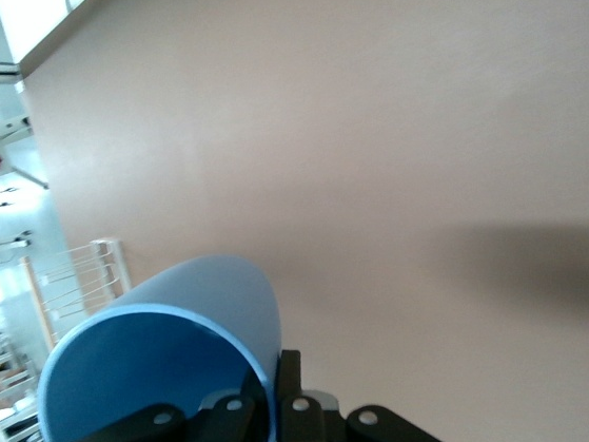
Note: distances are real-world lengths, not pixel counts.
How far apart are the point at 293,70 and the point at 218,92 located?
142mm

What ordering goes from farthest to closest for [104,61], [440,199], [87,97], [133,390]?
[87,97] → [104,61] → [440,199] → [133,390]

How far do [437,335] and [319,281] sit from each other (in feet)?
0.527

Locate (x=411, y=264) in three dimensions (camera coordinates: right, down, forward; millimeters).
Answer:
(122, 45, 422)

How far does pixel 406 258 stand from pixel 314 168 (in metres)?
0.148

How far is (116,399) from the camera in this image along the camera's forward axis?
0.536 feet

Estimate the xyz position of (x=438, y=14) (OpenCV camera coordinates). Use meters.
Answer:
(0.122, -0.174, 0.340)

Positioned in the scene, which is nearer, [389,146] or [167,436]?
[167,436]

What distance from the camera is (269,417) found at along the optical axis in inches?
5.05

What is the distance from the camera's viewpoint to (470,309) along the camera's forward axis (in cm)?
38.9

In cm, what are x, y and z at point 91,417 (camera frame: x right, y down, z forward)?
(-7.5, 7.2, 15.0)

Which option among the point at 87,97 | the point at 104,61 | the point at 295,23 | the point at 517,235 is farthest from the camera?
the point at 87,97

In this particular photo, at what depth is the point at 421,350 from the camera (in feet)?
1.447

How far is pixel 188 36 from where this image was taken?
22.58 inches

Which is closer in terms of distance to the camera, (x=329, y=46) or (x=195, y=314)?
(x=195, y=314)

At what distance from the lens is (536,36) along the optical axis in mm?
296

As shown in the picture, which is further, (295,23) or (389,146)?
(295,23)

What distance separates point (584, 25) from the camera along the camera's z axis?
27.6cm

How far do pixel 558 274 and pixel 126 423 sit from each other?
342 mm

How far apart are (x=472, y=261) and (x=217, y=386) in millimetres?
273

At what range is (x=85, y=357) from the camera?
0.149 metres

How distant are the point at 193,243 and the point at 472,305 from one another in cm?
47.6

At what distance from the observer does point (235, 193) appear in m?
0.593
